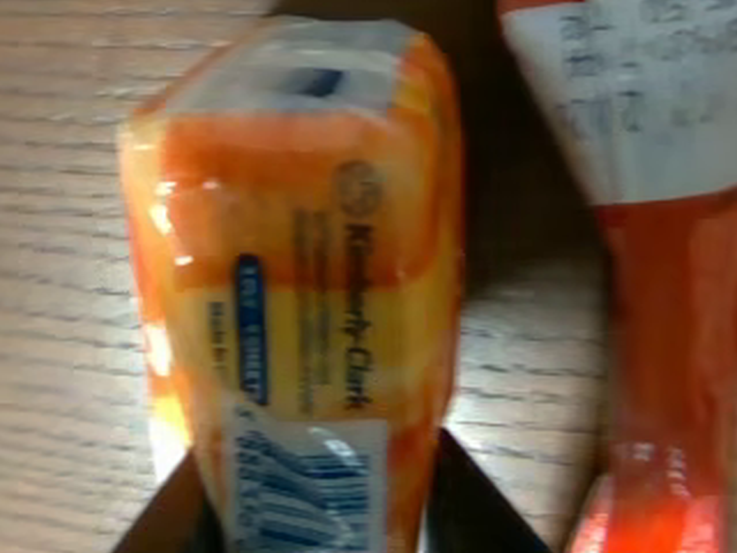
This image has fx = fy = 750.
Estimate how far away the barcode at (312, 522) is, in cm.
7.4
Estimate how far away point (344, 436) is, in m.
0.070
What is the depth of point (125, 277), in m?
0.121
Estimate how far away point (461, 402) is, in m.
0.117
